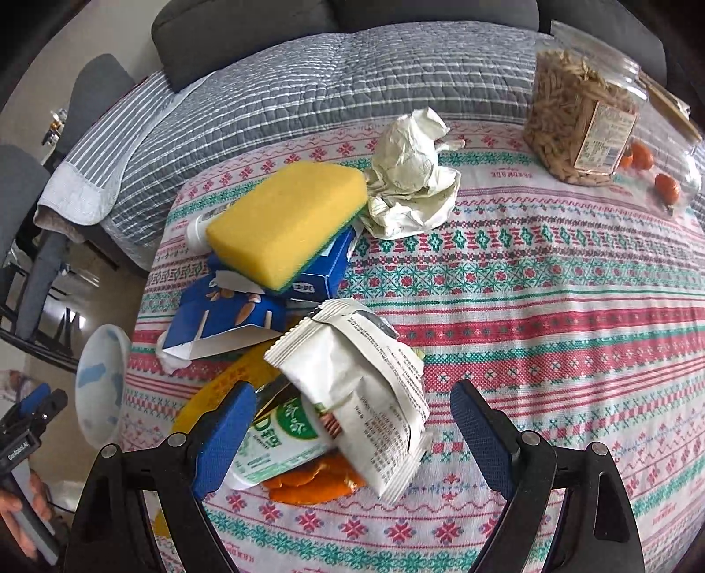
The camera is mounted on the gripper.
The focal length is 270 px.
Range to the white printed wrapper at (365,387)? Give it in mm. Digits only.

125

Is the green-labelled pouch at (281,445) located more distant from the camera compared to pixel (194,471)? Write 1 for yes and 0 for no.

1

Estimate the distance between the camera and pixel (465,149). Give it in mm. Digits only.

209

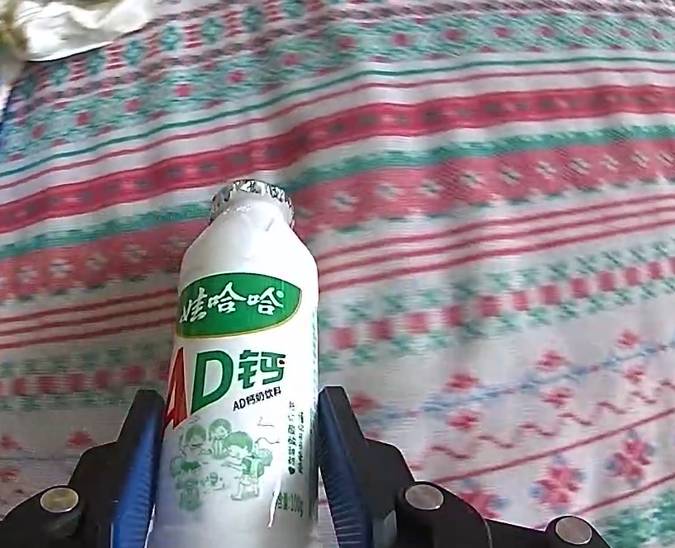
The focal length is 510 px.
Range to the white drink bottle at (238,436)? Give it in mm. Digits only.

95

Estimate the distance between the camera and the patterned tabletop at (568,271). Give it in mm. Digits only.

154

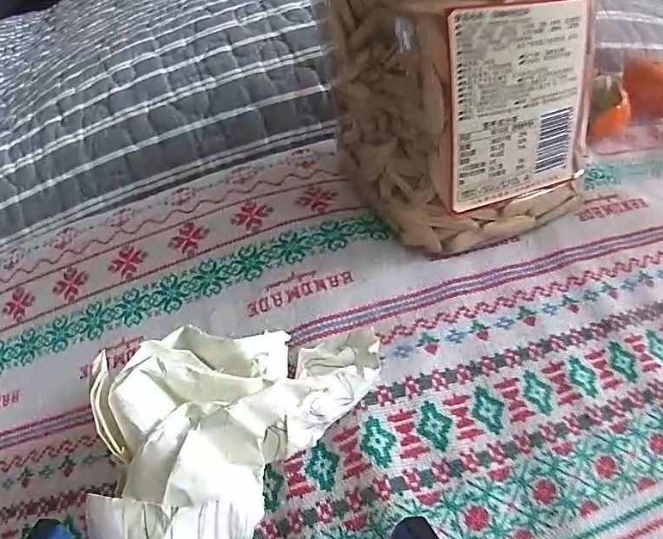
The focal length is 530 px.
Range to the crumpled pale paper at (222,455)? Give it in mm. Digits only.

111

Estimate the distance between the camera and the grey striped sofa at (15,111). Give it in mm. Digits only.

301

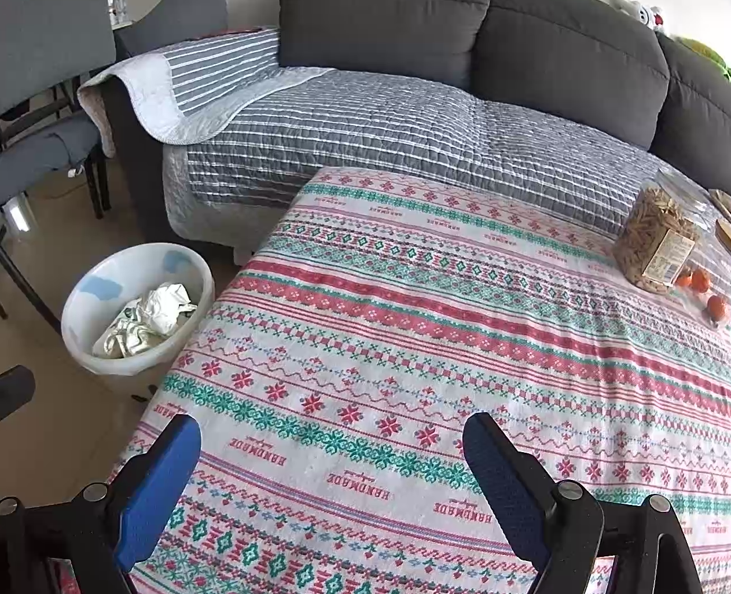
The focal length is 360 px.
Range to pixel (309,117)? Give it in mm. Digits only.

531

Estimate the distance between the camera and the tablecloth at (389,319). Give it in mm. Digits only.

309

